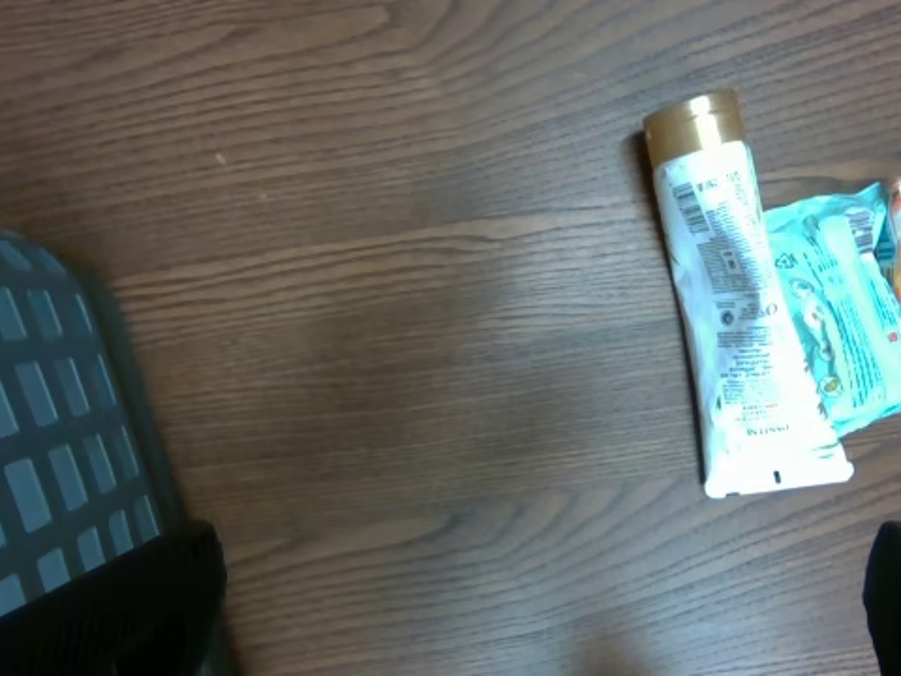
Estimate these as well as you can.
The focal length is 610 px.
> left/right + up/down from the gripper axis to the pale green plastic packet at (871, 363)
right 0.177 m / down 0.078 m
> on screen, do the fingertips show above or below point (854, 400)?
below
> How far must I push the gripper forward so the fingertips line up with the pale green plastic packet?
roughly 0.209 m
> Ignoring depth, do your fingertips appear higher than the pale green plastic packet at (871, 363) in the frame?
no
